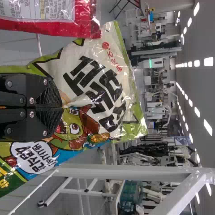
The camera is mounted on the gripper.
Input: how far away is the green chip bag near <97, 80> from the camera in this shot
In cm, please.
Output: Depth: 22.0 cm.
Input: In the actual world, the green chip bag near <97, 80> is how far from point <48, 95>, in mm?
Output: Straight line: 79 mm.
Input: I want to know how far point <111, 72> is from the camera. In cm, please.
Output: It's roughly 22.8 cm from the lens.
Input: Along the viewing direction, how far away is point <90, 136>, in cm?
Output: Estimated at 22.9 cm.
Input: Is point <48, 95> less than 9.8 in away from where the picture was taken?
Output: Yes
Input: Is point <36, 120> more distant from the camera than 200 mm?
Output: No
